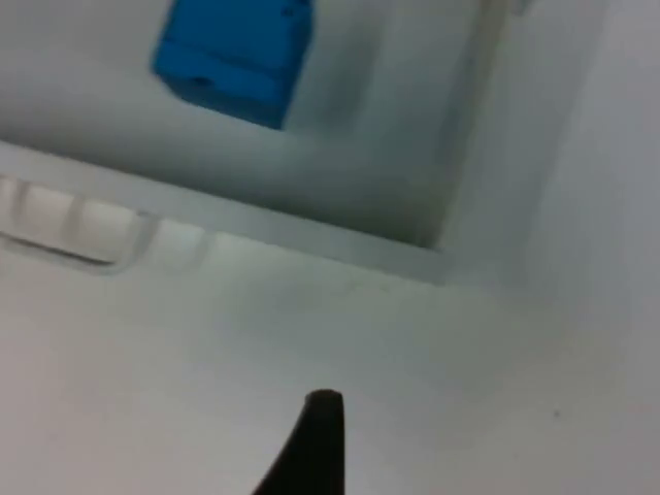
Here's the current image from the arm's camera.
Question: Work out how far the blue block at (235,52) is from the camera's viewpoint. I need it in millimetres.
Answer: The blue block at (235,52) has a depth from the camera of 240 millimetres.

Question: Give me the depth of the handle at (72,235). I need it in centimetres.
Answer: Seen from the camera, the handle at (72,235) lies at a depth of 30.3 centimetres.

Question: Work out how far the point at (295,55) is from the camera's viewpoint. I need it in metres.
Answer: Measured from the camera, the point at (295,55) is 0.260 metres away.

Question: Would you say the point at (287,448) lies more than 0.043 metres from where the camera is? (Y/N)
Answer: Y

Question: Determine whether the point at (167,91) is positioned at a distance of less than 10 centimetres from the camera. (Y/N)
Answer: N

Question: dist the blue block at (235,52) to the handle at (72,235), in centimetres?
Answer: The distance of the blue block at (235,52) from the handle at (72,235) is about 12.7 centimetres.

